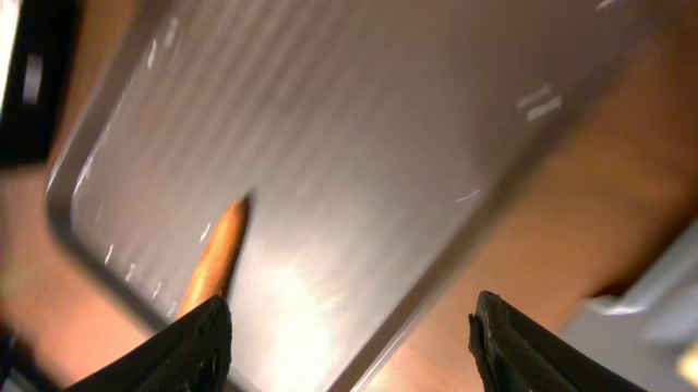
Prompt: If you measured straight from pixel [35, 241] to pixel [112, 37] with a ruler, what would you get?
Response: 19.6 cm.

Prompt: So how far away from us is pixel [652, 284] in this picture?
Response: 18.6 cm.

Prompt: I'd like the distance from the camera to pixel [566, 224].
Response: 21.6 cm.

Prompt: What's the front-to-back distance from pixel [444, 241] to pixel [139, 145], relative to the camera?
Response: 5.1 cm.

Prompt: How far from the camera would you say pixel [112, 37] is?
Response: 28.5 cm.

Prompt: Straight-line distance, pixel [33, 19] to pixel [652, 284]?
Response: 44.5 cm.

